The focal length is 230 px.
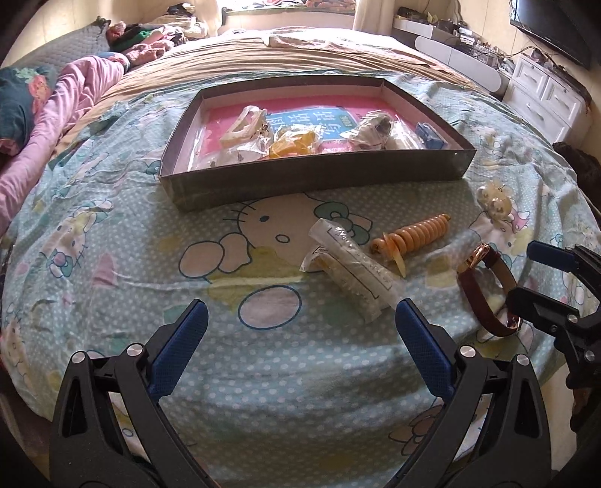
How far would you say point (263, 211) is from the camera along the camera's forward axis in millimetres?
175

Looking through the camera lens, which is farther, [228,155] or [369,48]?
[369,48]

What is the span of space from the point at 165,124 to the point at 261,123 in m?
0.19

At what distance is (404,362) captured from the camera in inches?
4.27

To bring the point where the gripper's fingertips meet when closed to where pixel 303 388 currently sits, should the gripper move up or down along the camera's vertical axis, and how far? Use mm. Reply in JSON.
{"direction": "down", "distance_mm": 43}

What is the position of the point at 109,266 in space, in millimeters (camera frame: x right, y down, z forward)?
(-154, 22, 140)

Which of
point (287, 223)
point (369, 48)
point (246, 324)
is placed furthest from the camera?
point (369, 48)

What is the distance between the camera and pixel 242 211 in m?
0.17

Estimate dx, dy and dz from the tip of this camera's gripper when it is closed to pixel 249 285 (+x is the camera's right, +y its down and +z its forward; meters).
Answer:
(-0.031, -0.007, 0.007)

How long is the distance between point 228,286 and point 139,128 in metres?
0.35

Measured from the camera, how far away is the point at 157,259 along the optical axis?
147mm

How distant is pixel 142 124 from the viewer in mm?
295

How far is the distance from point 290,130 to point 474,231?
203 millimetres

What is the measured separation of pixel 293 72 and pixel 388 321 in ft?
1.64

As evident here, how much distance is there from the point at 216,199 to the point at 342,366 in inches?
5.78

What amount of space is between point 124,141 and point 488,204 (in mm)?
505

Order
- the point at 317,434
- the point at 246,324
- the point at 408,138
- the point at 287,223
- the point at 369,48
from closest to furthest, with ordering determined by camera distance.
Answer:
the point at 317,434, the point at 246,324, the point at 287,223, the point at 408,138, the point at 369,48

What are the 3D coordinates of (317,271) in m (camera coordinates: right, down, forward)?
(0.011, 0.019, 0.141)

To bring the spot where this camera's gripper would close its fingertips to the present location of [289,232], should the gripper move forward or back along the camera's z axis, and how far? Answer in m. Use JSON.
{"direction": "forward", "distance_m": 0.033}

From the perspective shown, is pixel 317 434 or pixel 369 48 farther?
pixel 369 48

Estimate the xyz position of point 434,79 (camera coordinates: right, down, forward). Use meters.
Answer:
(0.393, -0.467, 0.468)

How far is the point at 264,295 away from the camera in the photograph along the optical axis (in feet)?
0.44

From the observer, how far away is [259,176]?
16.3 centimetres

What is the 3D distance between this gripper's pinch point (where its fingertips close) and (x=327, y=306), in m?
0.02

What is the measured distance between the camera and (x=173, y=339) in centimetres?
7.5

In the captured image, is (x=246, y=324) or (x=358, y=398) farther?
(x=246, y=324)

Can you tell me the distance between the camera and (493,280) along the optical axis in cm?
13.6
